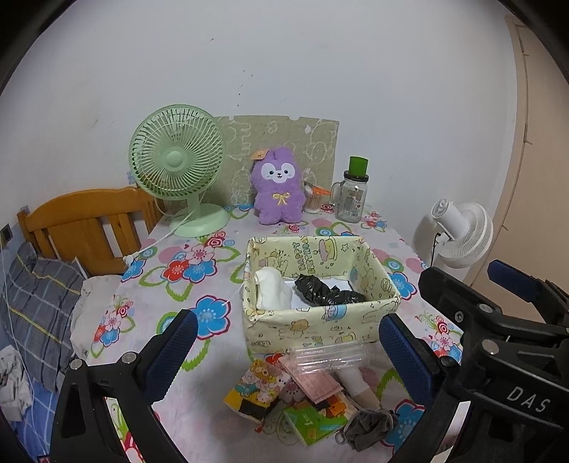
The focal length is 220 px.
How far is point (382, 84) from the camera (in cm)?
50.2
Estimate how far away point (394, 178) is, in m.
0.699
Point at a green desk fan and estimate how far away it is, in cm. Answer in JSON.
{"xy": [176, 155], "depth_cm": 36.0}
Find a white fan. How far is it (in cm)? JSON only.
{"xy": [467, 225], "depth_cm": 61.9}
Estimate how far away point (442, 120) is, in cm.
57.3
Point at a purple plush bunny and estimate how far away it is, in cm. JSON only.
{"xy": [275, 176], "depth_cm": 55.5}
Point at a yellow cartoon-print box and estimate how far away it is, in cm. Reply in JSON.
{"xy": [346, 258], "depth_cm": 37.7}
